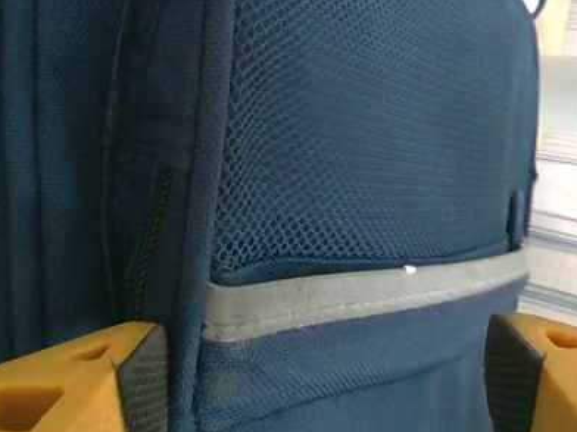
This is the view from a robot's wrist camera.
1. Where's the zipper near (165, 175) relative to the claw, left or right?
Left, that's it.
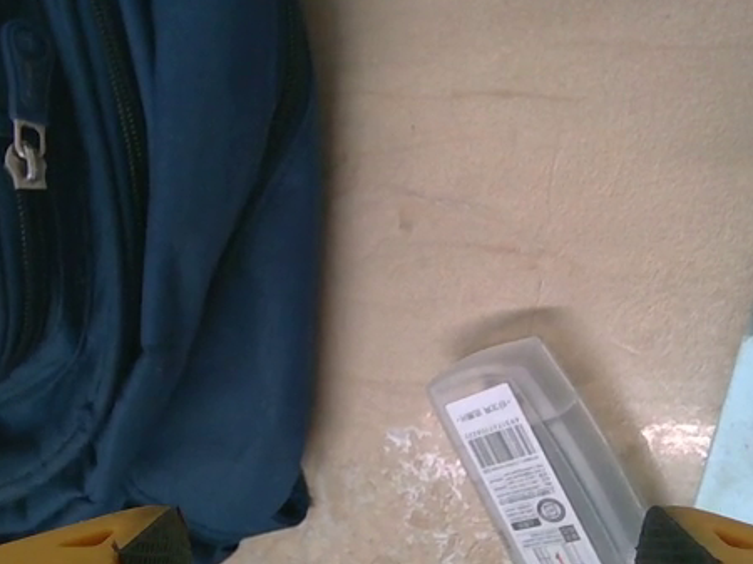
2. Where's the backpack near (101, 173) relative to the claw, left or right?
Left, that's it.
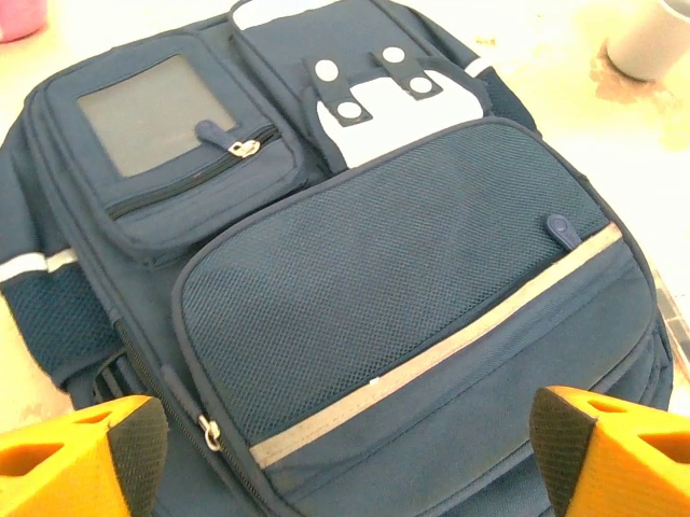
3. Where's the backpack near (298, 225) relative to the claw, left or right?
Left, that's it.
